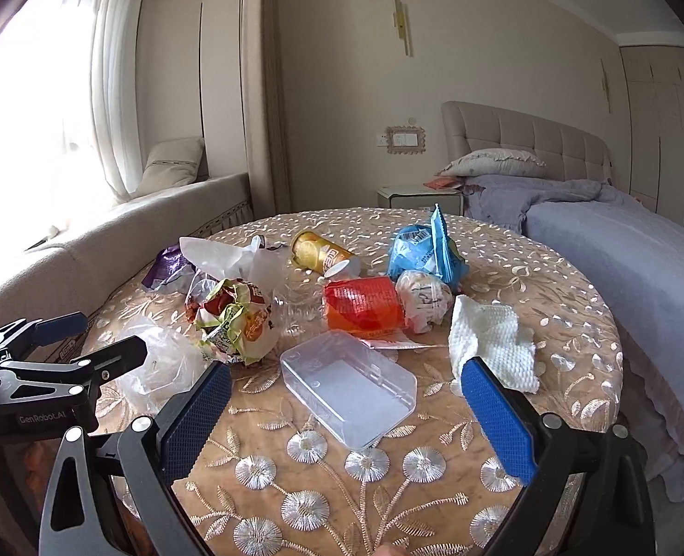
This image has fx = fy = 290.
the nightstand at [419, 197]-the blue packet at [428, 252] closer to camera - The blue packet
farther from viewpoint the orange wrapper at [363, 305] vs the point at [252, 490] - The orange wrapper at [363, 305]
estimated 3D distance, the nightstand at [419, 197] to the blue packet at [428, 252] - 1.403 meters
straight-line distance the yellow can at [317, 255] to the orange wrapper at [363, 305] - 0.150 meters
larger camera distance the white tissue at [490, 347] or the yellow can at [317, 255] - The yellow can
